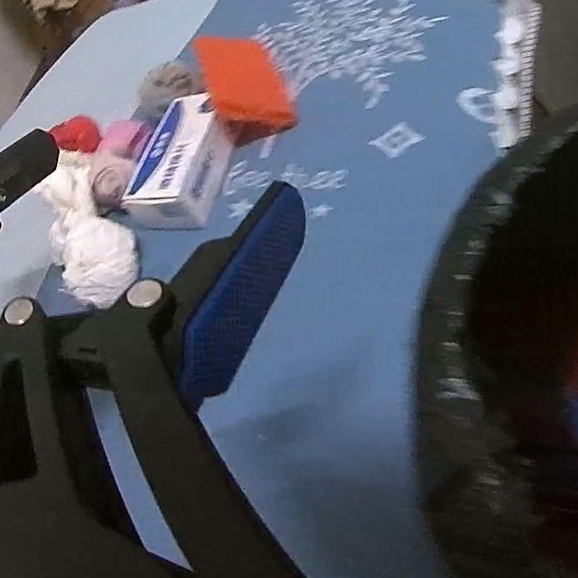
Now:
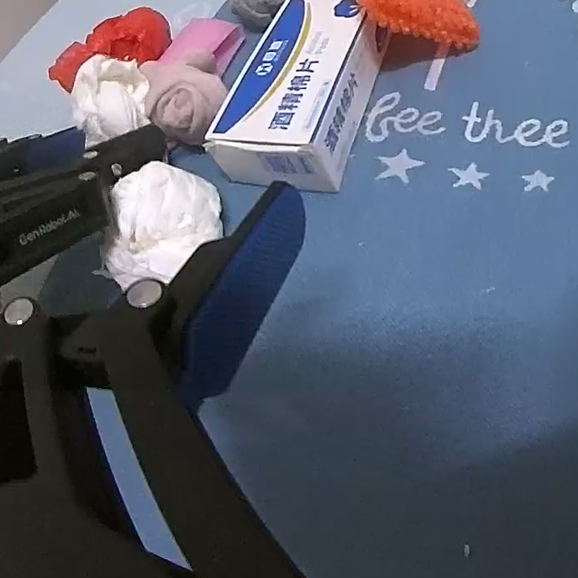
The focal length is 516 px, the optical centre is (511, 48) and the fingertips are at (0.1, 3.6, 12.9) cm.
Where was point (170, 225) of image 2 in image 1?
[103, 253]
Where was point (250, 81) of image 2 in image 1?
[148, 160]
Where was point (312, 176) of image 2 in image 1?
[186, 218]
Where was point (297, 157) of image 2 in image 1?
[175, 206]
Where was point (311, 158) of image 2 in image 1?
[183, 206]
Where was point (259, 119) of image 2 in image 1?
[152, 184]
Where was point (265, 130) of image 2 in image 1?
[156, 191]
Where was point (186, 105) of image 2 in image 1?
[114, 180]
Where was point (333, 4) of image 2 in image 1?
[199, 104]
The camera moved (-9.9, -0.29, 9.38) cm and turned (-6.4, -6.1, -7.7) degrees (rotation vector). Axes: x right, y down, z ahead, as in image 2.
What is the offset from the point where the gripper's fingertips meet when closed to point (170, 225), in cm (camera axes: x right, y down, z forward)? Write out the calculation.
Same point in image 1: (103, 253)
Lens distortion: too large to triangulate
Estimated depth ~ 15.0 cm
Right of the camera ~ -12.5 cm
Down from the camera ~ 6.4 cm
From the fingertips = (right, down, depth) - fingertips = (-12.5, 6.4, 15.0) - (0.1, 3.6, 12.9) = (-12.6, 2.8, 2.1) cm
Would closing now pinch that exact spot? no
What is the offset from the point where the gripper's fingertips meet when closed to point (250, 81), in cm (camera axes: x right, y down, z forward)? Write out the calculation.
Same point in image 1: (148, 160)
Lens distortion: too large to triangulate
Estimated depth ~ 20.6 cm
Right of the camera ~ -11.5 cm
Down from the camera ~ 1.4 cm
From the fingertips = (right, down, depth) - fingertips = (-11.5, 1.4, 20.6) - (0.1, 3.6, 12.9) = (-11.6, -2.2, 7.7) cm
Would closing now pinch that exact spot? no
